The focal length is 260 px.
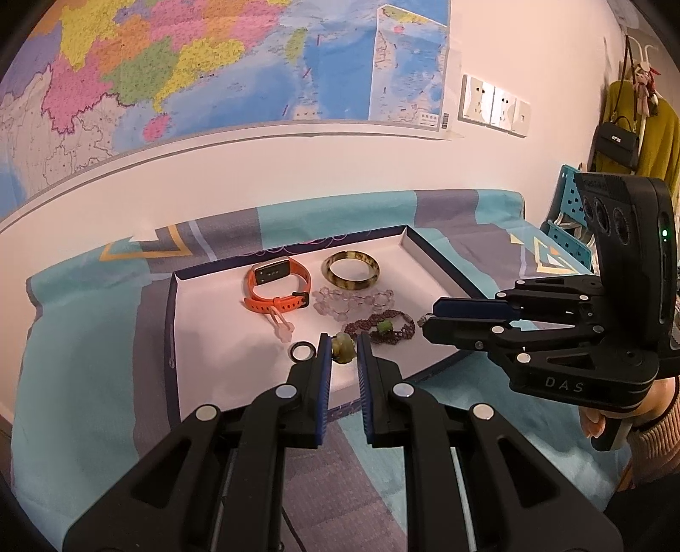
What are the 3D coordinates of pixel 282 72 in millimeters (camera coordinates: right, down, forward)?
(-71, -239, 235)

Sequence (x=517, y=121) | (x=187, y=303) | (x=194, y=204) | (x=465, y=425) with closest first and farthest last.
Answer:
(x=465, y=425), (x=187, y=303), (x=194, y=204), (x=517, y=121)

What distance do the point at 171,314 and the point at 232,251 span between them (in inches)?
5.64

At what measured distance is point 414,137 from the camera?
0.359m

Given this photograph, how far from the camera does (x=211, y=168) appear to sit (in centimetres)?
27.6

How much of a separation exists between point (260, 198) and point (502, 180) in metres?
0.526

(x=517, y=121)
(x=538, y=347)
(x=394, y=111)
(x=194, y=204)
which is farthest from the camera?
(x=517, y=121)

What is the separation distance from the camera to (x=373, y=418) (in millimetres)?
71

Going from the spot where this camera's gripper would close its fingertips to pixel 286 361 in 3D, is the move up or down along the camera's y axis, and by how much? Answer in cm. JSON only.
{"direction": "down", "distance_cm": 3.8}

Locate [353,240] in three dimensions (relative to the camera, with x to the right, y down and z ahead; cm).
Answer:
(1.4, -4.1, 31.8)

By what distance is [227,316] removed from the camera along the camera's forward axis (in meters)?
0.235

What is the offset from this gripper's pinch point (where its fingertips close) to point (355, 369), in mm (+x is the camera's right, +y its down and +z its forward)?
(11, 44, 77)

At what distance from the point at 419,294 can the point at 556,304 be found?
0.163m

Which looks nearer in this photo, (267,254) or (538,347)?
(538,347)

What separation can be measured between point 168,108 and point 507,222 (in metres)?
0.614

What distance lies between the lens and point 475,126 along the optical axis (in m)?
0.385

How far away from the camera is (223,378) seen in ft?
0.609

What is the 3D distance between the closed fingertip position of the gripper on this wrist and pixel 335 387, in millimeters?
84

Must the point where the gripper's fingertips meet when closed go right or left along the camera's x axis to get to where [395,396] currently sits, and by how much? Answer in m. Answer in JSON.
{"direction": "right", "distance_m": 0.017}

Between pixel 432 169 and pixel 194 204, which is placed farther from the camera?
pixel 432 169

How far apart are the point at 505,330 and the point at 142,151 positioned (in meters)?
0.384

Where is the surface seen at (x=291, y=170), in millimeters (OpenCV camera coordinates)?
(-67, -138, 322)

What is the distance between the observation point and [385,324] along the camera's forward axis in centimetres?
23.4

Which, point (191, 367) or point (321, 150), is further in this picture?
point (321, 150)

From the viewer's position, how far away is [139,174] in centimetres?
23.2

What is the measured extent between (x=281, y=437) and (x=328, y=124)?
13.37 inches

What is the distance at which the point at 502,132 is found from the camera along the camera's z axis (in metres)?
0.414
